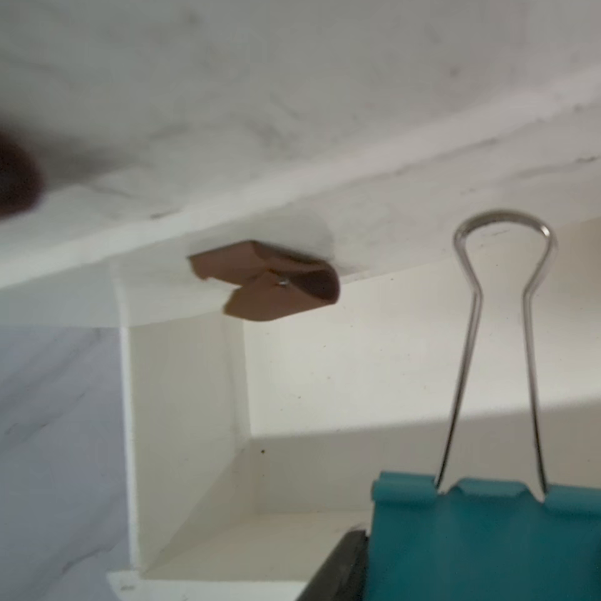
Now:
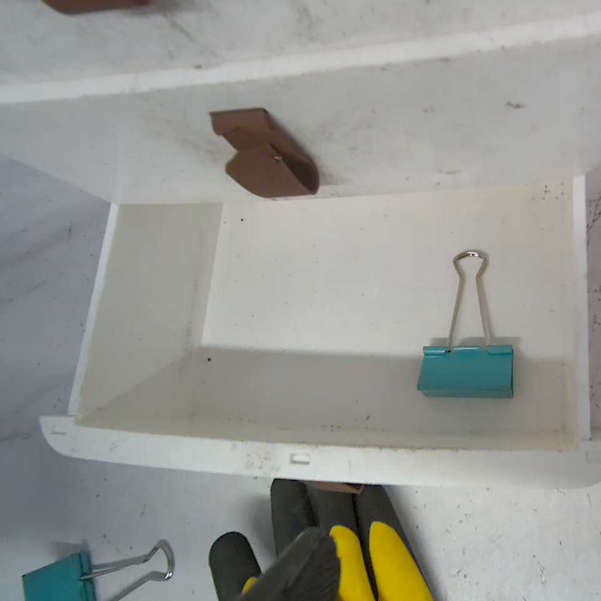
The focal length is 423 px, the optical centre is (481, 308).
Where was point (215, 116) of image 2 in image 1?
[194, 259]
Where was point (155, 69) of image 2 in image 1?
[102, 232]
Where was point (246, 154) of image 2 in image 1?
[245, 290]
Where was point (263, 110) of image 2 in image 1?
[251, 241]
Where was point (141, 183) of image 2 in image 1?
[142, 312]
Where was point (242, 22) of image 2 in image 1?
[189, 165]
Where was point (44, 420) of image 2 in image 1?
[111, 575]
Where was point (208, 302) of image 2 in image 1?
[248, 388]
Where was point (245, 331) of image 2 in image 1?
[293, 415]
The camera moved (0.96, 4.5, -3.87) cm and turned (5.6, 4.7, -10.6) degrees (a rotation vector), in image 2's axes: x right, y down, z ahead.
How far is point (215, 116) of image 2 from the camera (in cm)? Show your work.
Match in image 1: (194, 259)
Lens distortion: small, but non-square pixels can throw off triangulation
Depth ≈ 14.3 cm
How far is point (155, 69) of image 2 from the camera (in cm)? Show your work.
Match in image 1: (102, 232)
Lens distortion: small, but non-square pixels can throw off triangulation
Depth ≈ 12.9 cm
